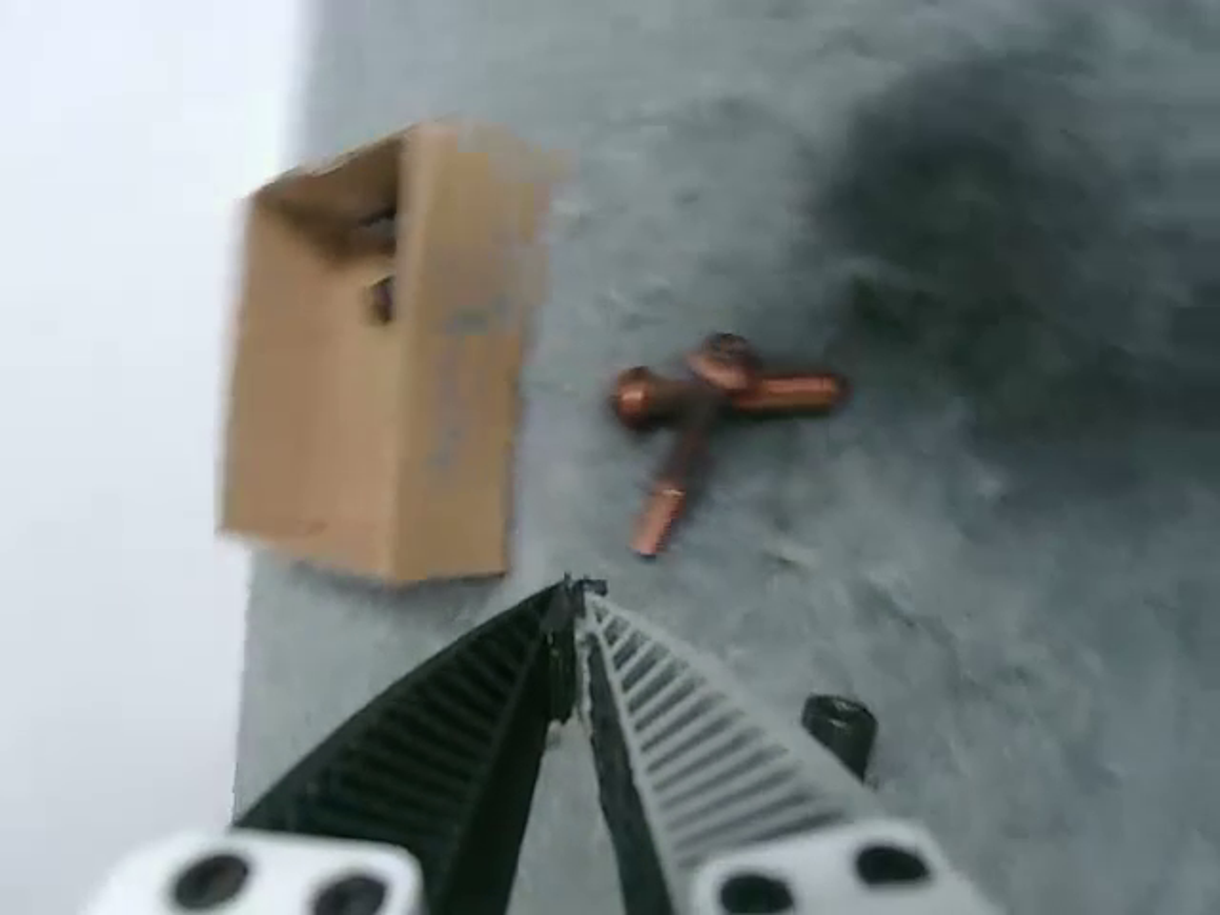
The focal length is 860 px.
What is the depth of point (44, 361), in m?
0.407
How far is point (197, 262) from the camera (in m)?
0.446
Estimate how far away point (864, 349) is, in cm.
21.9
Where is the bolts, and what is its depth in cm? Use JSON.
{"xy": [710, 412], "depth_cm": 23.8}
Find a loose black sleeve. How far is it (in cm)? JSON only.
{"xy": [839, 725], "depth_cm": 20.8}
